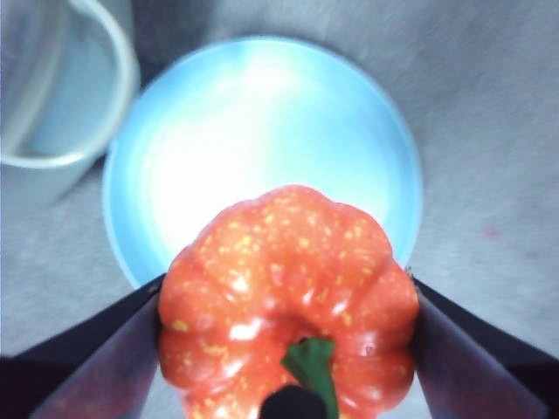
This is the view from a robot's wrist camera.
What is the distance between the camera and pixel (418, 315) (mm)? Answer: 114
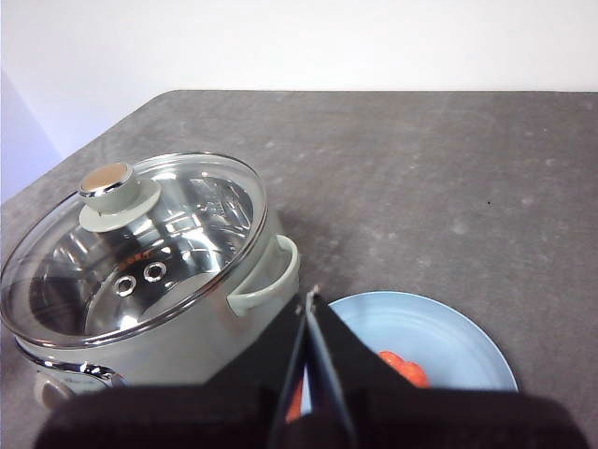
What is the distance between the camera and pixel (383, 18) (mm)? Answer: 702
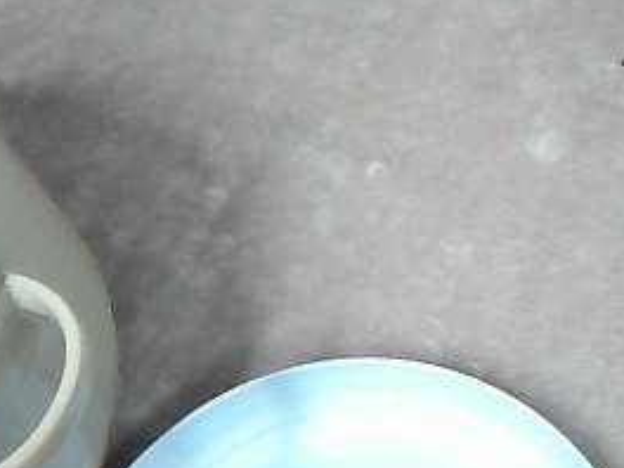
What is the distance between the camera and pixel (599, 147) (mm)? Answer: 450
